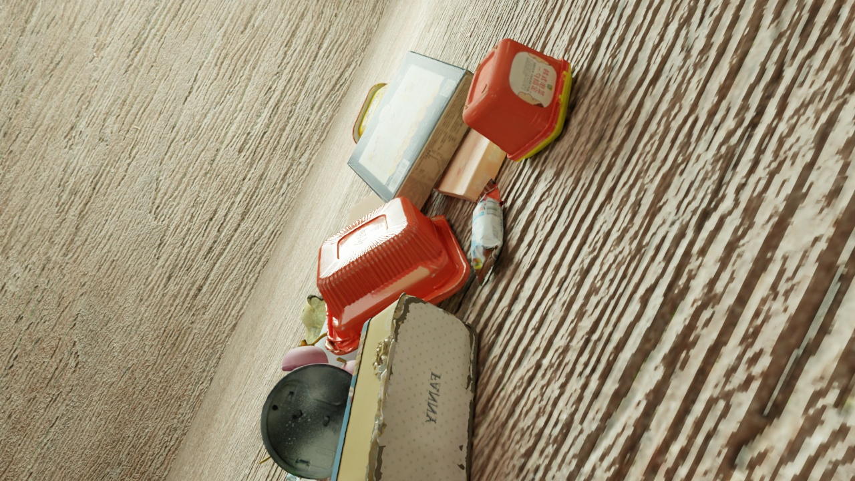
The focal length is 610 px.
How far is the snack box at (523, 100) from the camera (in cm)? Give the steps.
Edges: (552, 57), (512, 160)
Actual size ~ 10.4 cm
Apparent size = sqrt((552 - 512)**2 + (160 - 57)**2) = 110 px
Depth = focal length * actual size / apparent size = 610 * 10.4 / 110 = 57.7 cm
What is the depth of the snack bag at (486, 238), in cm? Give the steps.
Edges: (489, 180), (483, 285)
Actual size ~ 9.8 cm
Apparent size = sqrt((489 - 483)**2 + (285 - 180)**2) = 105 px
Depth = focal length * actual size / apparent size = 610 * 9.8 / 105 = 56.9 cm
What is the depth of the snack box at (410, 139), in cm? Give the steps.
Edges: (456, 66), (382, 200)
Actual size ~ 19.5 cm
Apparent size = sqrt((456 - 382)**2 + (200 - 66)**2) = 153 px
Depth = focal length * actual size / apparent size = 610 * 19.5 / 153 = 77.7 cm
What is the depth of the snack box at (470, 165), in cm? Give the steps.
Edges: (485, 137), (449, 196)
Actual size ~ 8.0 cm
Apparent size = sqrt((485 - 449)**2 + (196 - 137)**2) = 69 px
Depth = focal length * actual size / apparent size = 610 * 8.0 / 69 = 70.7 cm
